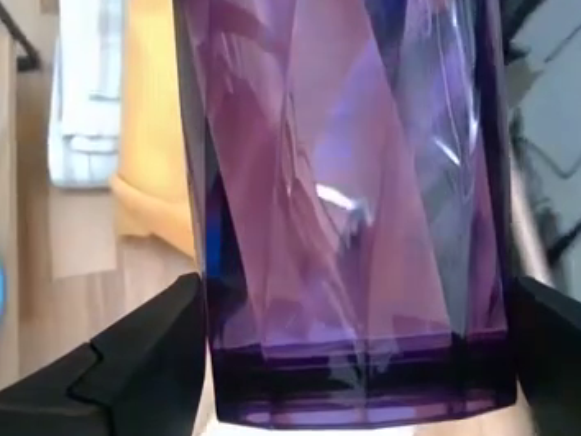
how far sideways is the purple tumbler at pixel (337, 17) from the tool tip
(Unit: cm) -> 0.7 centimeters left or so.
